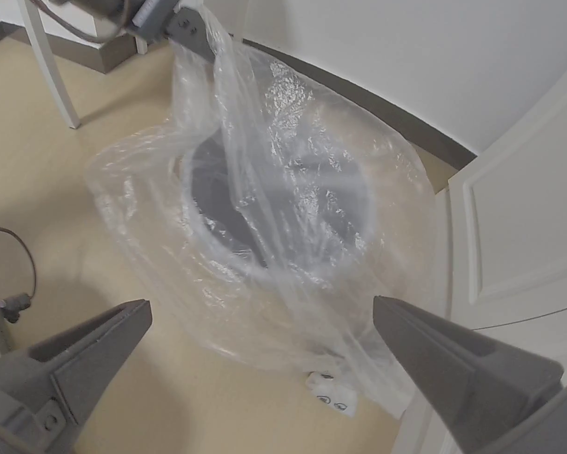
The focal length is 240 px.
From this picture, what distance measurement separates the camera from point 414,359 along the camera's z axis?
75 millimetres

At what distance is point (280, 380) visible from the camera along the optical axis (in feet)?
1.29

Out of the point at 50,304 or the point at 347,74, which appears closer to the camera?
the point at 50,304

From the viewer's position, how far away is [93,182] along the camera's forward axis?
15.91 inches

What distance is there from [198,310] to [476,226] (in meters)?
0.58

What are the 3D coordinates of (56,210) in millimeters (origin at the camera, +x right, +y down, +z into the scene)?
(-454, -13, 360)

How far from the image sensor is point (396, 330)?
3.39 inches

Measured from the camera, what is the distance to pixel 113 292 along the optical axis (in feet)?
1.17

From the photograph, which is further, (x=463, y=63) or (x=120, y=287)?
(x=463, y=63)

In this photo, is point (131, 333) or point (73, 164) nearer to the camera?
point (131, 333)

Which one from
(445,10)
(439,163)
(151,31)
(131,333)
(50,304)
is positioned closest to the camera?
(131,333)

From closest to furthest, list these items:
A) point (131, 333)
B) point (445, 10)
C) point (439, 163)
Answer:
point (131, 333) → point (445, 10) → point (439, 163)

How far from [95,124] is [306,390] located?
734mm

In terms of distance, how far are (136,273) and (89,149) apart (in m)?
0.32

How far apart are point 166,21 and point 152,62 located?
0.68 m

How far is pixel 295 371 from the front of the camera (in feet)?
1.33

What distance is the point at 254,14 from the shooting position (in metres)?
0.52

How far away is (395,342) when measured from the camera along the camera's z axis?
0.287 feet

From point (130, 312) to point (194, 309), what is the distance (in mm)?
350

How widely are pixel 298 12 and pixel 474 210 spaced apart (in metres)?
0.67

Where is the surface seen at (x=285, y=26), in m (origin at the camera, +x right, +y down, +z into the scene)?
(0.020, -0.561, 0.539)

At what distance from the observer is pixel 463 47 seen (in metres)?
0.43

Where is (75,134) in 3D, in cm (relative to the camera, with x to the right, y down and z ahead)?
(-50.1, -20.4, 42.2)
